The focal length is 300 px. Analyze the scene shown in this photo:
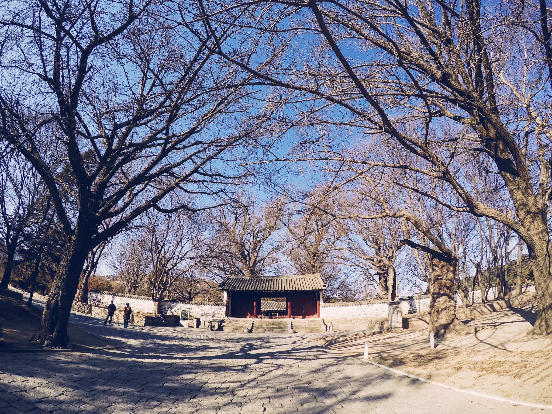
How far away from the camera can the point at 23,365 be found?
218 inches

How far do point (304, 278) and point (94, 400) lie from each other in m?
24.0

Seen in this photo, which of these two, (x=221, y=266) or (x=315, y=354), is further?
(x=221, y=266)

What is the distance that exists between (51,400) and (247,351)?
25.2 feet

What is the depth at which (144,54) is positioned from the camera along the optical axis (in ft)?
24.9

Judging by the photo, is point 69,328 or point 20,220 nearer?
point 69,328

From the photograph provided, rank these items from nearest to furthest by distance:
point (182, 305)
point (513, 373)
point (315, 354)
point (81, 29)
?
point (513, 373)
point (81, 29)
point (315, 354)
point (182, 305)

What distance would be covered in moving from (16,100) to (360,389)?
10.1m

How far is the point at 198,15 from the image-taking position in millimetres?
5211

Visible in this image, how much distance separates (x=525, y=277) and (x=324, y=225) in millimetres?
22305

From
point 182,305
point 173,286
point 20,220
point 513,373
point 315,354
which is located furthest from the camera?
point 173,286

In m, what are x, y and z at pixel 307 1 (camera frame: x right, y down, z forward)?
(0.43, -2.76, 4.09)

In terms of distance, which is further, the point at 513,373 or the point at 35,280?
the point at 35,280

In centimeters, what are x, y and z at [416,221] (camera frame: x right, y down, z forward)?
(450, 47, 977)

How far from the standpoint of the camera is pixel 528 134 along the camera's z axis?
821cm

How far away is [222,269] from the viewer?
30.6 meters

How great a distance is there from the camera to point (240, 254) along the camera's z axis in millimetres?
31125

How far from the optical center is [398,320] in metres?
14.3

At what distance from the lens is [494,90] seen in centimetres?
782

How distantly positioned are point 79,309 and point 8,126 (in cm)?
1970

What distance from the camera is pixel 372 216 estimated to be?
9.59 meters

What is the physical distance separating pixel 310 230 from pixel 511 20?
262 inches

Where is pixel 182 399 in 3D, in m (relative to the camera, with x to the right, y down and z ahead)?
(-1.65, 3.37, 5.35)
